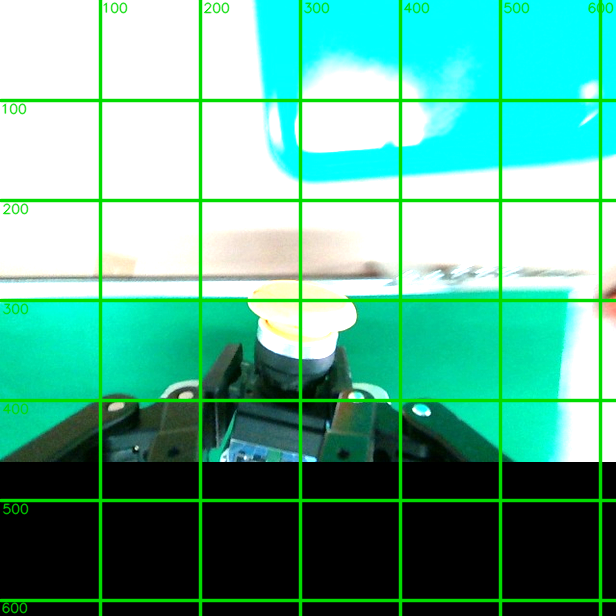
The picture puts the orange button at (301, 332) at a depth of 12.6cm.
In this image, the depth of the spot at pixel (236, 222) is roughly 27.0cm.
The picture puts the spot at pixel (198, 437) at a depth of 9.2cm.
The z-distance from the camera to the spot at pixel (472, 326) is 20.9cm.
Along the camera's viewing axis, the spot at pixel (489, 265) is 27.5cm out.
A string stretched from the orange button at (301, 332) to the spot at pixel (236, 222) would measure 15.7cm.
